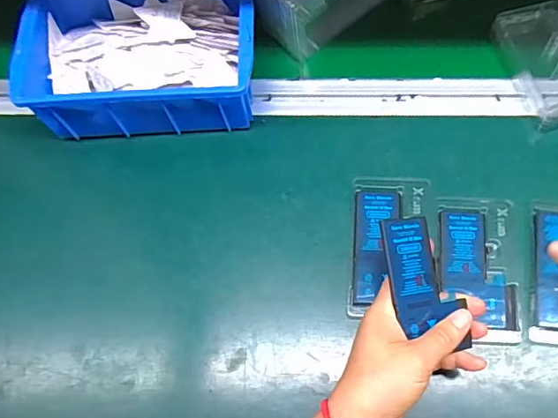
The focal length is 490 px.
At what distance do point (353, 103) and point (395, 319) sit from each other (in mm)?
244

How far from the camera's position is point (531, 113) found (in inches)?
17.70

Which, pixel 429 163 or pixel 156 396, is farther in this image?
pixel 429 163

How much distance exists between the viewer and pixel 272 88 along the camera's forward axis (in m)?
0.51

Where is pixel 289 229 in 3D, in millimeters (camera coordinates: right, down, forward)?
(11, 19, 443)

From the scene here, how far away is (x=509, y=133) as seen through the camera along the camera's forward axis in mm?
449

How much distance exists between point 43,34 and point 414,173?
1.155ft

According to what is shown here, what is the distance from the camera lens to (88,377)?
0.41 meters

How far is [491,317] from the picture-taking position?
1.247ft

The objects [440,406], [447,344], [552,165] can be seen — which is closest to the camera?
[447,344]

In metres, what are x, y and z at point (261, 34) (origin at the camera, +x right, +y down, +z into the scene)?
(-0.014, -0.170, 0.512)

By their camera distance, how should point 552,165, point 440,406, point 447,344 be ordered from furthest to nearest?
point 552,165 → point 440,406 → point 447,344

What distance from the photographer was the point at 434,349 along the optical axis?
31.0cm

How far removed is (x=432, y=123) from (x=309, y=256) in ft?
0.56

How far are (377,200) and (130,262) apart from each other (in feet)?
0.73

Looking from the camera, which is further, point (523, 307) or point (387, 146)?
point (387, 146)

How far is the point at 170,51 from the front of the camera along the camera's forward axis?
1.562 ft

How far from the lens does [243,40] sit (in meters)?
0.45

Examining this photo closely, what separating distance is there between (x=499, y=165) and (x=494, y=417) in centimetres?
22.2

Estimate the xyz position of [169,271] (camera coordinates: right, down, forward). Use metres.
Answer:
(-0.093, 0.055, 0.443)

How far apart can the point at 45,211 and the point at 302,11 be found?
294 mm

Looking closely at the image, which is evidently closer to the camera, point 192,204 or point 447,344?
point 447,344

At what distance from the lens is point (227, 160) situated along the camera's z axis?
1.562 ft
